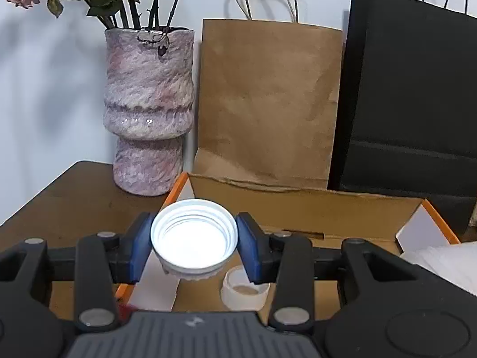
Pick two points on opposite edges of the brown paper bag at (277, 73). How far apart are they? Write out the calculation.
Real size: about 20.4 cm
Opposite edges: (200, 67), (339, 79)
Size in the image = sqrt((339 - 200)^2 + (79 - 67)^2) = 140 px
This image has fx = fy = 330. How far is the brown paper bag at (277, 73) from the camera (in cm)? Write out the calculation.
Depth = focal length * real size / size in the image = 330 * 20.4 / 140 = 48.1 cm
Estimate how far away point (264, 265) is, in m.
0.100
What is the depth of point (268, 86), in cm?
45.3
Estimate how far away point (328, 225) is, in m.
0.402
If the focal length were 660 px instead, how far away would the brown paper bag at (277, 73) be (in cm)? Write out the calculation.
Depth = focal length * real size / size in the image = 660 * 20.4 / 140 = 96.2 cm
